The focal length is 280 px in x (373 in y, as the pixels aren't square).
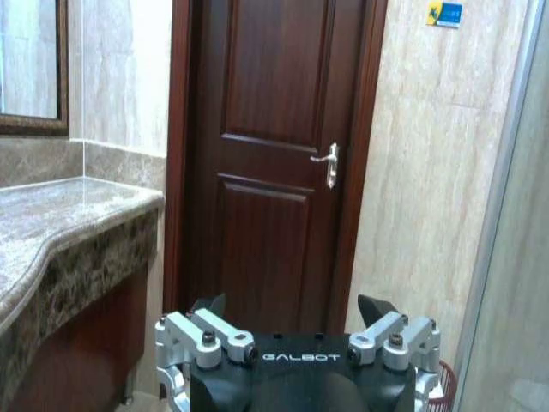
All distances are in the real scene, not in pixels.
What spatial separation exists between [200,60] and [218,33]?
0.396 feet

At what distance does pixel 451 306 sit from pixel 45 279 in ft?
4.660

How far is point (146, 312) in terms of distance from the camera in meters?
1.346

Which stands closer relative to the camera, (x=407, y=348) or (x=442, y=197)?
(x=407, y=348)

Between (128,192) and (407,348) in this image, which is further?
(128,192)

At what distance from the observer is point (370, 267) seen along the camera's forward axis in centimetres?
121.0

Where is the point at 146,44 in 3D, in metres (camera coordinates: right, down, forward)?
(-0.570, -0.533, 1.206)

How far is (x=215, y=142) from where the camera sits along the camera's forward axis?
4.262 feet

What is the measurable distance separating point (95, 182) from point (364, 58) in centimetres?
121.0

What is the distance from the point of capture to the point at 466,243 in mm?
1163

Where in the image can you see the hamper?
(445,389)

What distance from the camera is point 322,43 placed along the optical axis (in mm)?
1208

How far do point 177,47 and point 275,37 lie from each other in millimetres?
418

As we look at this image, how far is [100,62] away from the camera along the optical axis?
4.045 ft

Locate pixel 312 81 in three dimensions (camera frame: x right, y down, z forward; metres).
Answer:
(0.151, -0.421, 1.230)

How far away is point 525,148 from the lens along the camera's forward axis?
1081 millimetres

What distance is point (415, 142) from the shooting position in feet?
3.716
